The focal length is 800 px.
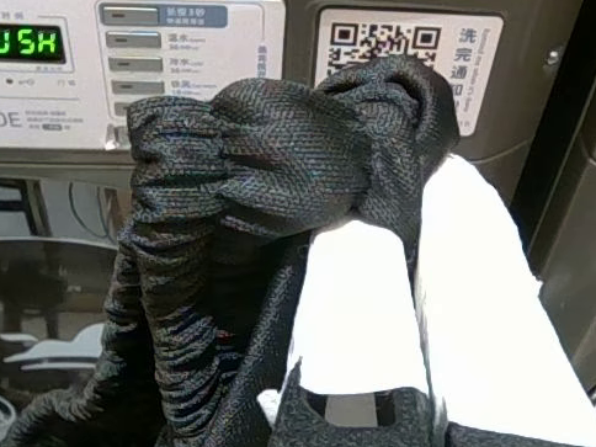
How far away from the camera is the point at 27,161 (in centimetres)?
48.3

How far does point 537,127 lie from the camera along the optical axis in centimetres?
56.8

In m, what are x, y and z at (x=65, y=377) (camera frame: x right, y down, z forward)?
(-0.193, 0.127, 0.680)

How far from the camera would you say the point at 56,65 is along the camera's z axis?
16.99 inches

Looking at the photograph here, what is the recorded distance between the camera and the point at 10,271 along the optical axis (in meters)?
0.588

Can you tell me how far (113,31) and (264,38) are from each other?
0.077 meters

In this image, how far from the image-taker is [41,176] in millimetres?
493

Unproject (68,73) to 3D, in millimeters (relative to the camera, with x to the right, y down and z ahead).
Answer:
(-123, -81, 434)

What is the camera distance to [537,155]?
1.877 ft

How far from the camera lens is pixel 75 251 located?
0.571 meters

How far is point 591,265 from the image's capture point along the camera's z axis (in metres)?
0.562

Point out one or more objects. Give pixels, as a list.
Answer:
- black garment (237, 255)
